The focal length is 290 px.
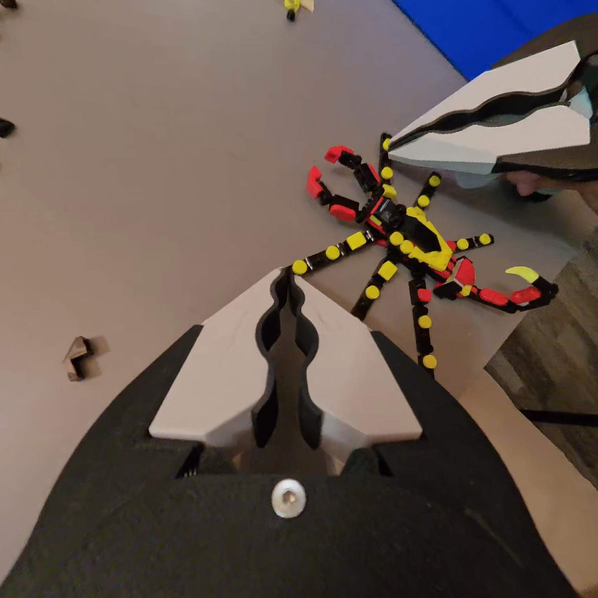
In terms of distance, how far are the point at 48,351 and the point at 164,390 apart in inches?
3.33

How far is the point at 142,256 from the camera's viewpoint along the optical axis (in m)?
0.14

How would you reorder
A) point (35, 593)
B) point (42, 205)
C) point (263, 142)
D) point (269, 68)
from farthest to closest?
point (269, 68) → point (263, 142) → point (42, 205) → point (35, 593)

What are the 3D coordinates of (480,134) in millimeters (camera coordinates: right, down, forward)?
(106, -96, 172)

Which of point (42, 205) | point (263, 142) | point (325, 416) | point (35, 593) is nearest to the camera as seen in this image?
point (35, 593)

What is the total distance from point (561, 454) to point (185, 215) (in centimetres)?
42.2

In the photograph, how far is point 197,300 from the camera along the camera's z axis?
0.14 metres

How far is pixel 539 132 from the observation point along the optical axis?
0.532 feet

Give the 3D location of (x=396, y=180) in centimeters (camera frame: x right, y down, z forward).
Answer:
(7.1, -8.7, 21.6)

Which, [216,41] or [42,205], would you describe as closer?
[42,205]

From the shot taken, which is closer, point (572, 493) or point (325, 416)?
point (325, 416)

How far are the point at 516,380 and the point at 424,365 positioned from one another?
50.07 inches

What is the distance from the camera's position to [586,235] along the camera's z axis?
0.895ft

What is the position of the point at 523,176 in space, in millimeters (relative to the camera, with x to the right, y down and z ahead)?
(152, -83, 200)

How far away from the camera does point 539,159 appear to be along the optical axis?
0.526 feet

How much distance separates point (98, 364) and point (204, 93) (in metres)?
0.17

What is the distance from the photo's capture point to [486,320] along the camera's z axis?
205mm

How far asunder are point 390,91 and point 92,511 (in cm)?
30.6

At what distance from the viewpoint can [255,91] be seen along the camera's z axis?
0.646ft

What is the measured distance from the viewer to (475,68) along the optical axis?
0.27m

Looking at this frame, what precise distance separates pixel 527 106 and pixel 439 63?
0.15 m

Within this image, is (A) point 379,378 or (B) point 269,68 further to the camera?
(B) point 269,68

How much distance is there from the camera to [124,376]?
125mm
